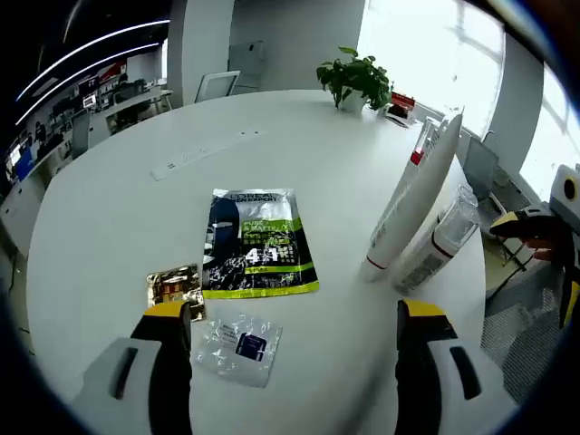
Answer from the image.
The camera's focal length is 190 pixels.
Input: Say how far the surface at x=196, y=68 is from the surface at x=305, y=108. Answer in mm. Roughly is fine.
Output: 2276 mm
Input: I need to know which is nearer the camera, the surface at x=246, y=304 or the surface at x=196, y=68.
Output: The surface at x=246, y=304
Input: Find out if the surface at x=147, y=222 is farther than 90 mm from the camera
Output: Yes
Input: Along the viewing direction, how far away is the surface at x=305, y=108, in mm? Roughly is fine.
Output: 717 mm
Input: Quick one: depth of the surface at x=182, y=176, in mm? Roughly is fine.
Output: 295 mm
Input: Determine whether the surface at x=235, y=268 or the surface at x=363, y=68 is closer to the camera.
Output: The surface at x=235, y=268
